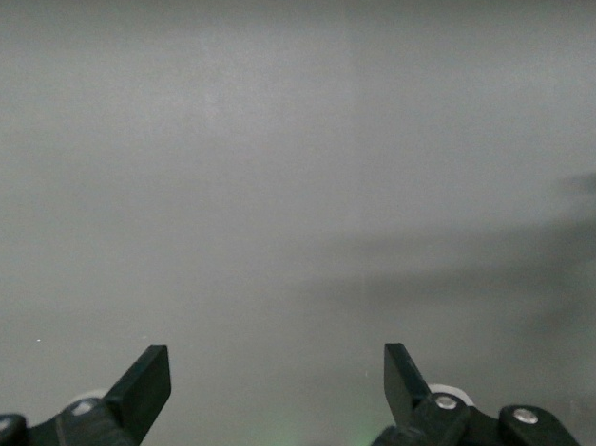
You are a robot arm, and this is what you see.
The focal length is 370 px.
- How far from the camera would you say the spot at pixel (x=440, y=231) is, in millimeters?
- 581mm
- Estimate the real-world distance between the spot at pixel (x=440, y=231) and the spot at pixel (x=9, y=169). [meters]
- 0.691m
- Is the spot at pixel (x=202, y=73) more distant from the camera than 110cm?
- No
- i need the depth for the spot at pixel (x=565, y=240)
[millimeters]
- 578mm
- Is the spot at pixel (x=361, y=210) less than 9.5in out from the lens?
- No
